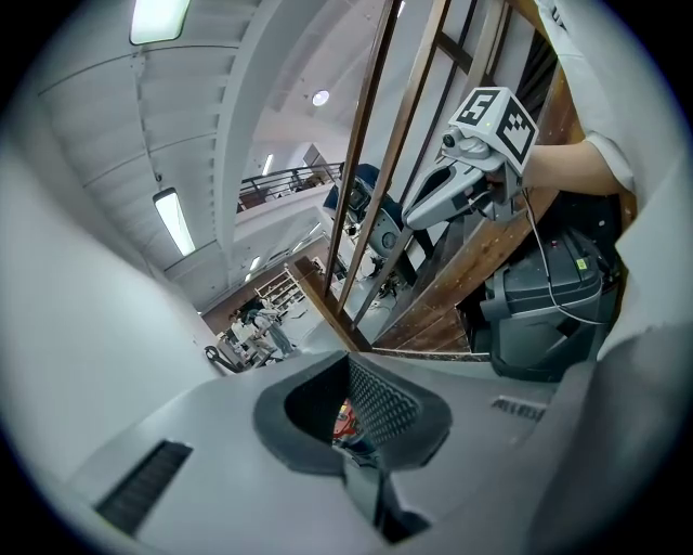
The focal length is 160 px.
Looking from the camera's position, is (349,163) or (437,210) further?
(349,163)

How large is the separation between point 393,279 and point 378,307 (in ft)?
2.108

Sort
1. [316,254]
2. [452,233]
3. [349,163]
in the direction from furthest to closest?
1. [316,254]
2. [452,233]
3. [349,163]

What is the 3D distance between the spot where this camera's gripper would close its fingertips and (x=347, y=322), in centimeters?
150.2

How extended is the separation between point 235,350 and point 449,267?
3471 millimetres

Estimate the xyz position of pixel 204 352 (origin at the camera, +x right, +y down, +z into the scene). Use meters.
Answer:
(-1.681, 0.921, 1.461)

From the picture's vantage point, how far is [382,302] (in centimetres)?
268.0

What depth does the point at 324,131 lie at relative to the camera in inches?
187.54

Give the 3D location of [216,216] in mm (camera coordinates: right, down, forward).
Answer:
(-1835, -829, 1872)

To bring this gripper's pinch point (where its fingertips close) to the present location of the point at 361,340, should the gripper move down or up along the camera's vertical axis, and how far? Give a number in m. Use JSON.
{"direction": "down", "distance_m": 0.625}

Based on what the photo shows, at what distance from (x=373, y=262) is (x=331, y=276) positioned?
277.0 cm

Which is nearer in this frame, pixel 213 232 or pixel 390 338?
pixel 390 338

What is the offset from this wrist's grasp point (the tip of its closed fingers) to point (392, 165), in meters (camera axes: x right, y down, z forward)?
(0.176, -0.493, 0.460)

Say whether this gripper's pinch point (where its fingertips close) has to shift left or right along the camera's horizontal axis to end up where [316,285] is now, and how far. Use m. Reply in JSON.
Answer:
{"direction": "left", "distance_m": 0.274}

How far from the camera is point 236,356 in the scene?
96.30 inches

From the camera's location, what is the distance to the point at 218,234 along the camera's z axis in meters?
2.290

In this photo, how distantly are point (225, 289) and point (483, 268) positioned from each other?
6976 millimetres

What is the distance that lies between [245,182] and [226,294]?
13.547 feet

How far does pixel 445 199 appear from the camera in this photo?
0.497 ft

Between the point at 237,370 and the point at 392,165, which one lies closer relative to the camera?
the point at 392,165

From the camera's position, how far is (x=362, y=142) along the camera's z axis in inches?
23.64

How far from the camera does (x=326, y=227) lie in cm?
428.5

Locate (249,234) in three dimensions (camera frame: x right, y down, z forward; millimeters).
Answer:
(-1912, -798, 2909)

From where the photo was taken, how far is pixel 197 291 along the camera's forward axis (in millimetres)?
3855

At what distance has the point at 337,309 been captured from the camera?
4.865 ft

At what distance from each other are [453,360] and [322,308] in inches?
47.51

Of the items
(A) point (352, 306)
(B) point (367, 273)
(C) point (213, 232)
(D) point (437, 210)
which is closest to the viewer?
(D) point (437, 210)
